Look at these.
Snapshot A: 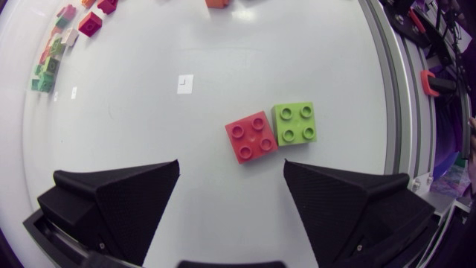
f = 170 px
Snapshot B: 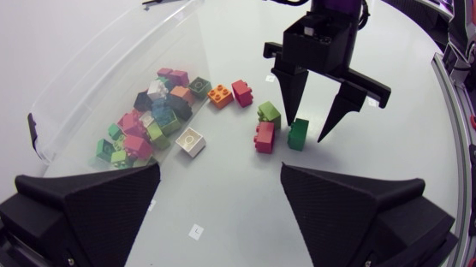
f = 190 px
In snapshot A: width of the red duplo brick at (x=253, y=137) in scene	31 mm.
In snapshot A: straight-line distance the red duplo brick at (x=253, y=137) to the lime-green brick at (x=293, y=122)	32 mm.
